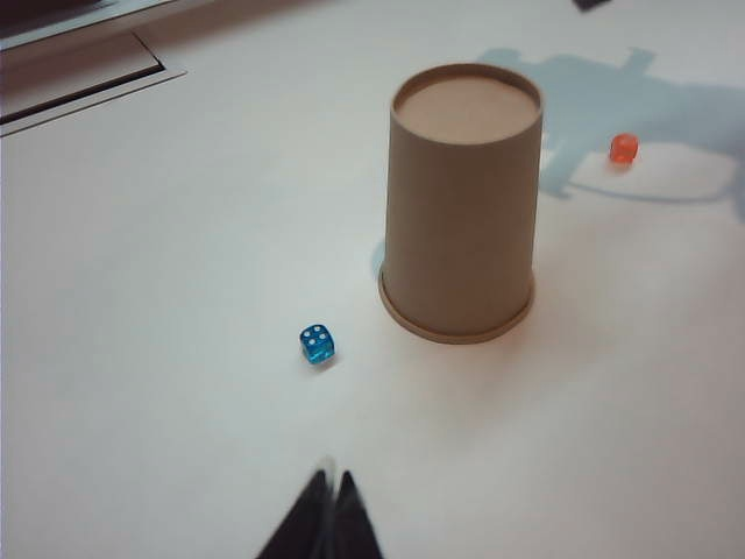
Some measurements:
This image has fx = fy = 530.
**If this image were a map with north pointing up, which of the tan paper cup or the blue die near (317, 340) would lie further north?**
The tan paper cup.

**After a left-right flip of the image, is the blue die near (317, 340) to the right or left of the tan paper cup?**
Right.

